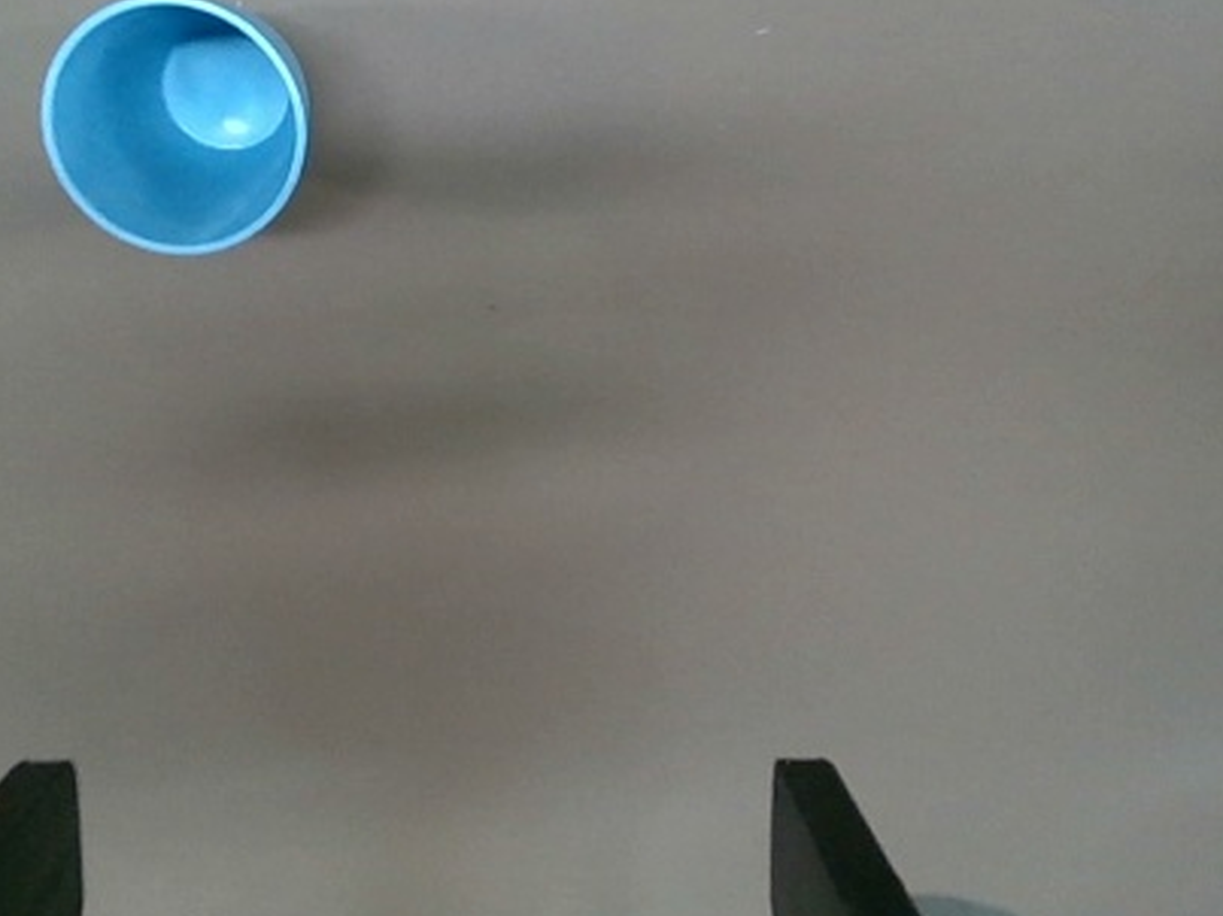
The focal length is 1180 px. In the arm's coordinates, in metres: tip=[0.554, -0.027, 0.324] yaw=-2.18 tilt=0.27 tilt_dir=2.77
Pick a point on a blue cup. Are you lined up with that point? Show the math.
Blue cup: at (174, 92)
Going straight down, the gripper lands at: (421, 213)
Gap right in the picture ≈ -0.092 m
Gap up in the picture ≈ 0.051 m
Picture right, in the arm's axes = (cos(yaw), sin(yaw)) = (cos(-2.18), sin(-2.18)) = (-0.572, -0.820)
Picture up, in the arm's axes = (-sin(yaw), cos(yaw)) = (0.820, -0.572)
Move = gap right * picture right + gap up * picture up = -0.092 * (-0.572, -0.820) + 0.051 * (0.820, -0.572) = (0.094, 0.046) m
Target = tip + move = (0.554, -0.027) + (0.094, 0.046) = (0.648, 0.019) m
Length of the move = sqrt(0.094^2 + 0.046^2) = 0.105 m
Lined up (within 0.02 m)? 0.105 >= 0.02, so no
